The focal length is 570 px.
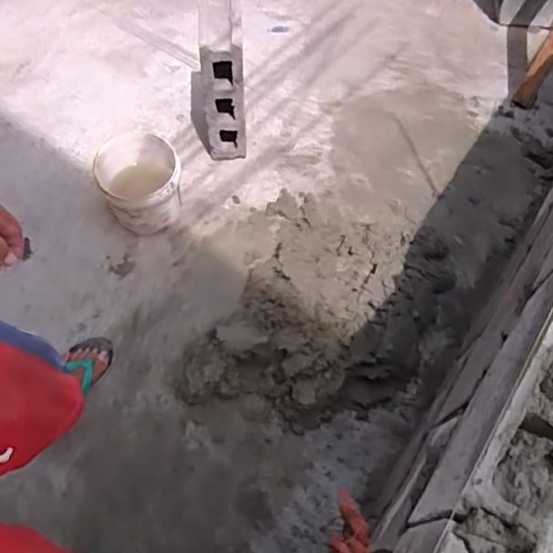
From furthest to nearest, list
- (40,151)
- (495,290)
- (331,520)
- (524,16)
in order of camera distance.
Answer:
(524,16) > (40,151) > (495,290) > (331,520)

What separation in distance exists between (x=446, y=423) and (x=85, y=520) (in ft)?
2.535

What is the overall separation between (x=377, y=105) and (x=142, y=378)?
107.2 centimetres

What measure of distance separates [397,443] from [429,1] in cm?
157.1

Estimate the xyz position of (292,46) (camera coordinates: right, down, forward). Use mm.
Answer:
(53, -762, 1904)

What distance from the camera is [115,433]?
1259mm

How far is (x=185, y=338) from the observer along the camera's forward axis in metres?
1.373

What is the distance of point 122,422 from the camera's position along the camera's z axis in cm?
127.0

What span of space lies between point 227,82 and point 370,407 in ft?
2.715

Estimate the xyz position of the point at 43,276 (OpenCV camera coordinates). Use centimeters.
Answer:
(-58.8, -0.1, 144.6)

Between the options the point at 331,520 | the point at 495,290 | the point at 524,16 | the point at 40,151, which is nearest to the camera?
the point at 331,520

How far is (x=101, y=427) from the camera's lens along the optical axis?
1.260 metres

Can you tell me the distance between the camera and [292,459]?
4.083 ft

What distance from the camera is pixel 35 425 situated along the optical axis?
0.751 meters

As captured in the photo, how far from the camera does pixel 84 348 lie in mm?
1318

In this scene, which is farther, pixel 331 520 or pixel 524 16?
pixel 524 16

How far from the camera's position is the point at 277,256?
1.419 metres

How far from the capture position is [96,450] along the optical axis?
124.0 centimetres

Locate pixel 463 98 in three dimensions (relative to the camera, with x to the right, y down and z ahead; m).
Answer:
(0.574, -0.549, 1.764)

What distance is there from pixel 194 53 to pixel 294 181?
1.902 ft

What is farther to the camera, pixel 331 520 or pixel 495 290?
pixel 495 290

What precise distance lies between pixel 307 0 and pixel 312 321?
130.2cm

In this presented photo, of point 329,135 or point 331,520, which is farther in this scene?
point 329,135
